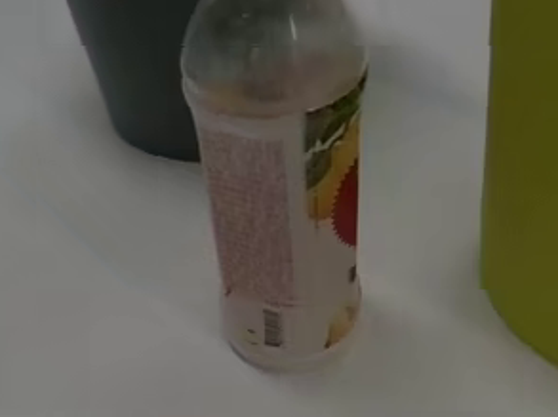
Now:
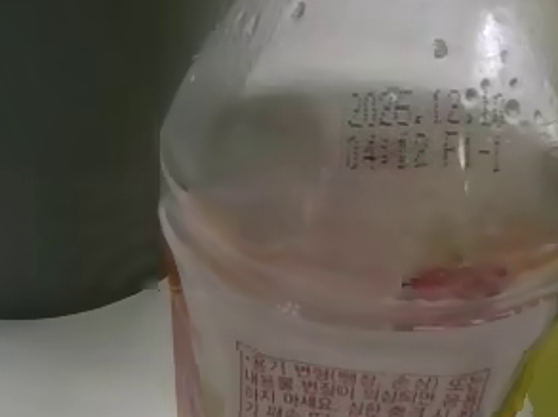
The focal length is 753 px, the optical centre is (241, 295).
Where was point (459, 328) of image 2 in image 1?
[263, 119]
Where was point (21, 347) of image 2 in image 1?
[182, 177]
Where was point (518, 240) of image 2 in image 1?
[280, 86]
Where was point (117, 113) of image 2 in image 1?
hidden
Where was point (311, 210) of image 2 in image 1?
[211, 69]
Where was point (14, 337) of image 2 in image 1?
[179, 171]
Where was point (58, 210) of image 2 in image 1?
hidden
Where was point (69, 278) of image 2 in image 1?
hidden
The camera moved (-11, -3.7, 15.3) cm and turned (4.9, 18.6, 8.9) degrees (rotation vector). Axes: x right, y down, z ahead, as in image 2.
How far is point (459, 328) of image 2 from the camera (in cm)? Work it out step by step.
Match in image 1: (263, 119)
Lens distortion: small
With the camera's turn undone = (263, 119) rotated by (-4.9, -18.6, -8.9) degrees = (-10, 197)
Shift in x = -10 - 459 = -469 px
Pixels from centre = -10 - 241 = -251 px
Depth = (focal length × move right - pixels from centre × move ahead) / shift = (753 × (-11) - (-251) × 15.3) / (-469) = (-8283 - (-3840.3)) / (-469) = -4442.7 / (-469) = 9.5 cm
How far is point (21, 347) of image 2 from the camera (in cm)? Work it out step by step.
Match in image 1: (182, 177)
Lens distortion: small
With the camera's turn undone = (182, 177) rotated by (-4.9, -18.6, -8.9) degrees = (-92, 267)
Shift in x = -92 - 21 = -113 px
Pixels from centre = -92 - 241 = -333 px
Depth = (focal length × move right - pixels from centre × move ahead) / shift = (753 × (-11) - (-333) × 15.3) / (-113) = (-8283 - (-5094.9)) / (-113) = -3188.1 / (-113) = 28.2 cm
